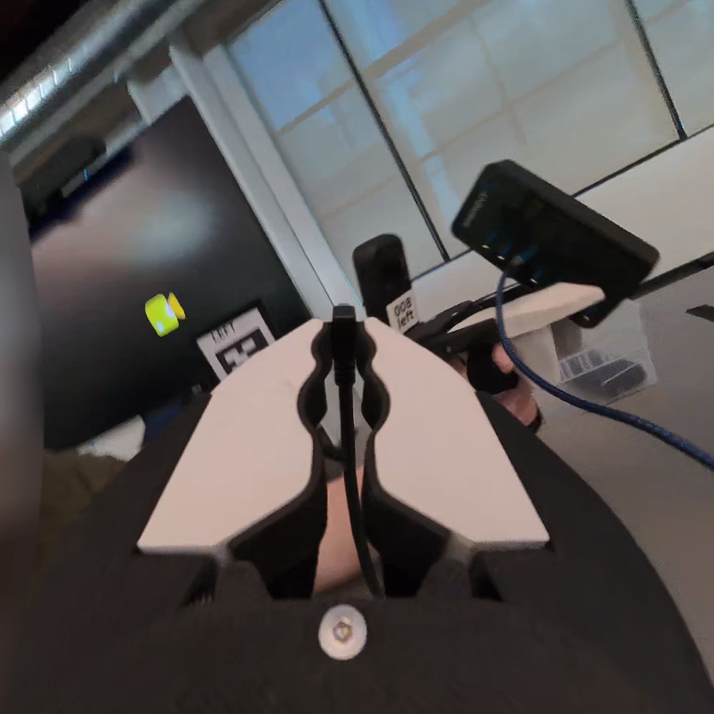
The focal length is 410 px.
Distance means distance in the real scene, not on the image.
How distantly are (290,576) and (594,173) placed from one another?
10.203 feet

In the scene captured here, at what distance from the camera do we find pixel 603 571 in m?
0.062

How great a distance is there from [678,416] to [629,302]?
13.2 cm

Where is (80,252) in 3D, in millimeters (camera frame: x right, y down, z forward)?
(-1175, -444, 1702)

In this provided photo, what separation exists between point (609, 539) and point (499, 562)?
0.019m

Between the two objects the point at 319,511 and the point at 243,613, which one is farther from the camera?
the point at 319,511

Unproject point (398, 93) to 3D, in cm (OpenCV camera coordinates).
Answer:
(27.7, -176.9, 270.6)

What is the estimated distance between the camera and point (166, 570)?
2.40 inches

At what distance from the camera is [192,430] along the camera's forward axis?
0.085 meters

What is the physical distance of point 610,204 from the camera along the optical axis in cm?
261.5

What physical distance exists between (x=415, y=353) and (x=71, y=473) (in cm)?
43.9

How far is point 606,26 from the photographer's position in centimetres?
242.2

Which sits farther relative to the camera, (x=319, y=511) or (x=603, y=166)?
(x=603, y=166)

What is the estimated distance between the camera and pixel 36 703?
48 mm

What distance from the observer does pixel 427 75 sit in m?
2.652

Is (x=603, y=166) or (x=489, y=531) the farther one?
(x=603, y=166)

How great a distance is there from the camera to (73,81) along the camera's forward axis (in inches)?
89.32
